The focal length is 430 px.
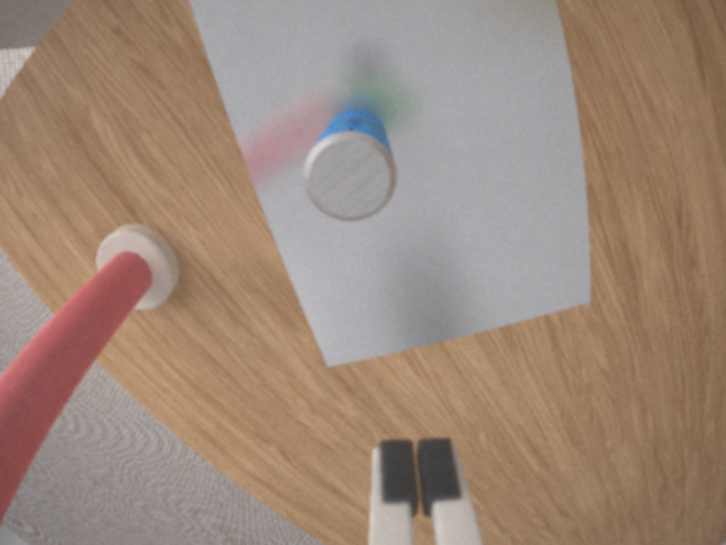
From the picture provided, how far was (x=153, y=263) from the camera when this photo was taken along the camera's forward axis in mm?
386

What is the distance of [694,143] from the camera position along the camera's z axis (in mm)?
340

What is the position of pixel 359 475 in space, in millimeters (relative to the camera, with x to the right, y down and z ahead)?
(-5, 287, 561)

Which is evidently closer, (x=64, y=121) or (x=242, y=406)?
(x=64, y=121)

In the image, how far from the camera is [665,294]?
422mm

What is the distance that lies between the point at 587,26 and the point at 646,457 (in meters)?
0.660

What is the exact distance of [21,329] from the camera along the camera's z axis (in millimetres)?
1374

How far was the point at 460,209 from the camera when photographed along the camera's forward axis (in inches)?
14.98

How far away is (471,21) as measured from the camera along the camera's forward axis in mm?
304

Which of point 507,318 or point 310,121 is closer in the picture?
point 310,121

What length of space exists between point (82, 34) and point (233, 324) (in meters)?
0.338

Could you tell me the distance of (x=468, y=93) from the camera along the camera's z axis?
33.2 centimetres

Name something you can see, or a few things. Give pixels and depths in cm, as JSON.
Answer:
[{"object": "can", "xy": [351, 167], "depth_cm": 23.0}]

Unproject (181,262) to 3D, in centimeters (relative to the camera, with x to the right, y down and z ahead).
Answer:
(-18.4, -1.1, 40.9)

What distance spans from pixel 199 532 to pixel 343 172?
2.532 m

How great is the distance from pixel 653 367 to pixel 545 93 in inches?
15.47

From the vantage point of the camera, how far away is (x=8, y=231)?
0.392 m
